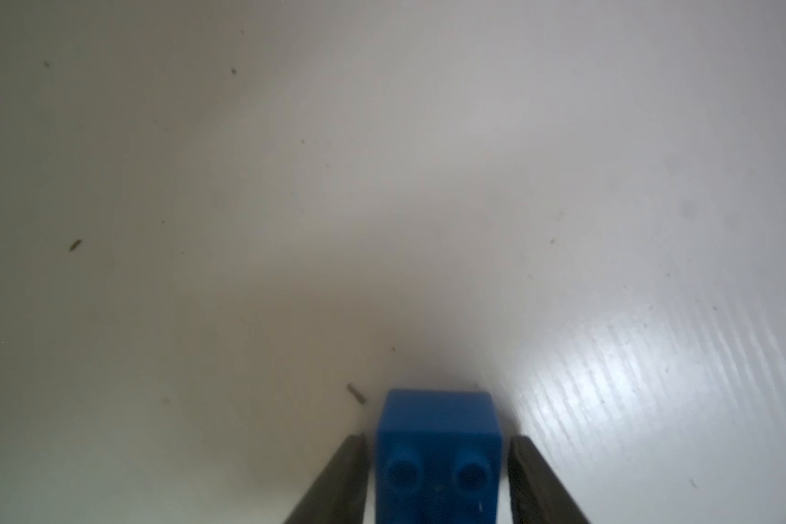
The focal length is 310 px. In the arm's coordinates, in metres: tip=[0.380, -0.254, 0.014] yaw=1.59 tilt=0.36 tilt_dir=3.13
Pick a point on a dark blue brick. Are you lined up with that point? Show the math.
Dark blue brick: at (438, 471)
Spot straight below the gripper: (438, 452)
Error right in the image ≈ 0.000 m
Error up in the image ≈ 0.008 m (as if seen from straight overhead; perspective puts the point's pixel below the landing spot)
Image right, in the arm's axes = (cos(yaw), sin(yaw)) = (cos(1.59), sin(1.59)) = (-0.019, 1.000)
Image up, in the arm's axes = (-sin(yaw), cos(yaw)) = (-1.000, -0.019)
Move = error right * image right + error up * image up = 0.000 * (-0.019, 1.000) + 0.008 * (-1.000, -0.019) = (-0.008, 0.000) m
New position = tip + move = (0.380, -0.254) + (-0.008, 0.000) = (0.372, -0.254) m
Distance to move = sqrt((-0.008)^2 + 0.000^2) = 0.008 m
Lined up (within 0.02 m)? 0.008 < 0.02, so yes
